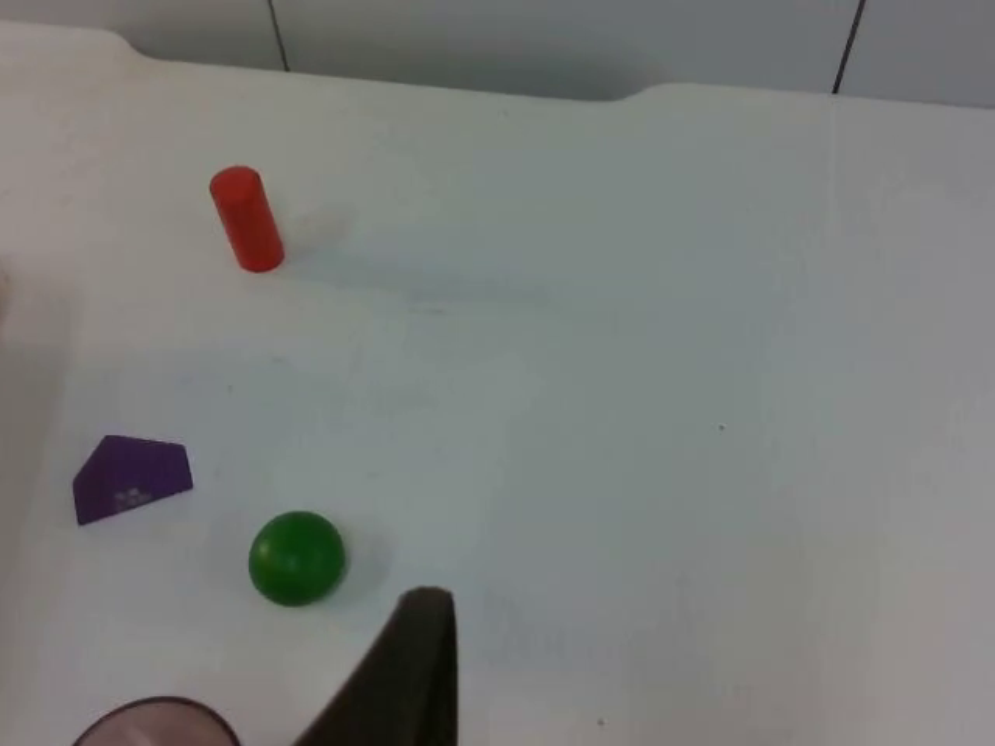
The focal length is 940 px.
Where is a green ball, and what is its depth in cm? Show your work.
Pixel: (299, 550)
Edge pixels: (249, 558), (345, 558)
Span in pixels = 345 − 249 = 96 px
Real span ≈ 4.4 cm
Distance = focal length × real span / span in pixels = 940 × 4.4 / 96 = 43.1 cm
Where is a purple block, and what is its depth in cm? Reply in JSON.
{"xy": [129, 473], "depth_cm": 50.4}
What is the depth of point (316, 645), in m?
0.448
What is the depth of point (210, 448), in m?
0.514
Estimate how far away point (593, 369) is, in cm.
54.1
